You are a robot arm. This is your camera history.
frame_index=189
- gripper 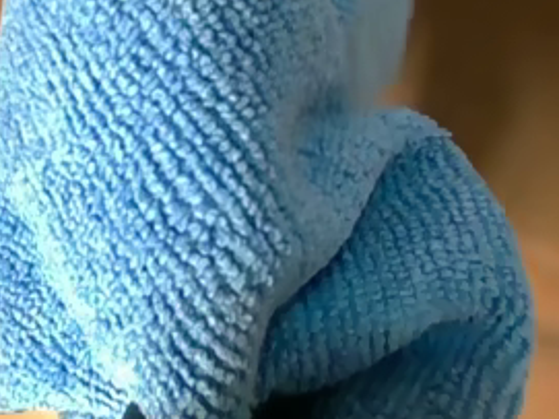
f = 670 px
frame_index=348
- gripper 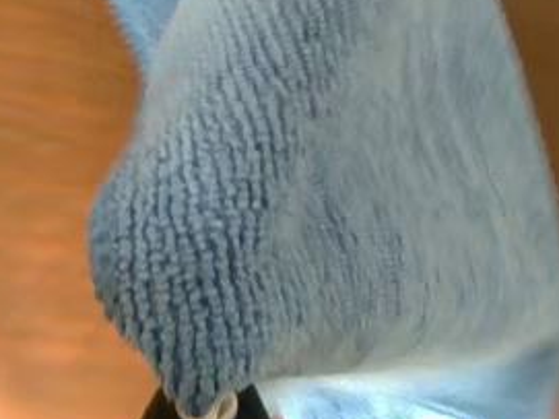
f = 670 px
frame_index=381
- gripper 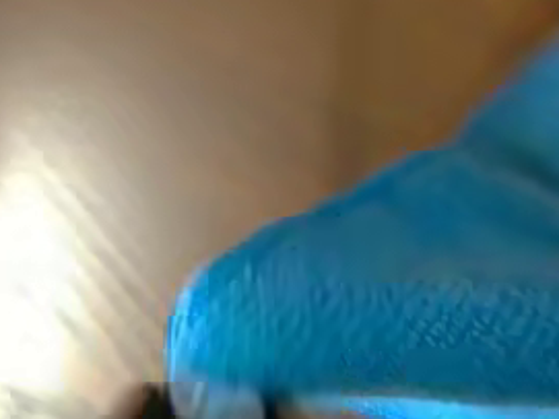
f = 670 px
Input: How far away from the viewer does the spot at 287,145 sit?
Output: 231mm.
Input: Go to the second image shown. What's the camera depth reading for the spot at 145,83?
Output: It's roughly 192mm from the lens.
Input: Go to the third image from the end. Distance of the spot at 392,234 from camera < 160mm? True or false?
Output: true
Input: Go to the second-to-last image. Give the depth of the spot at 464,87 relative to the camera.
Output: Depth: 221mm.
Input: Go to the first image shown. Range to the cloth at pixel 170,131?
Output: Approximately 78mm.
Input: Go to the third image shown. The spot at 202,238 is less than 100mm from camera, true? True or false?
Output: false
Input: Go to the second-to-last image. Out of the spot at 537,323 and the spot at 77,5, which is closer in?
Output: I'd say the spot at 77,5.
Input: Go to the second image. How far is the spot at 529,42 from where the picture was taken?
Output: Approximately 238mm.
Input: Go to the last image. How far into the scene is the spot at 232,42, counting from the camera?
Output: The depth is 228mm.
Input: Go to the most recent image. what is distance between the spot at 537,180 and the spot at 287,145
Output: roughly 79mm
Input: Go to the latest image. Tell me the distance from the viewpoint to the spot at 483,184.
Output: Looks like 218mm.
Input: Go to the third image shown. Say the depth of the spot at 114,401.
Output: Looks like 245mm.
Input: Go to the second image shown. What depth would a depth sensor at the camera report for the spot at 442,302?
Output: 206mm or so.
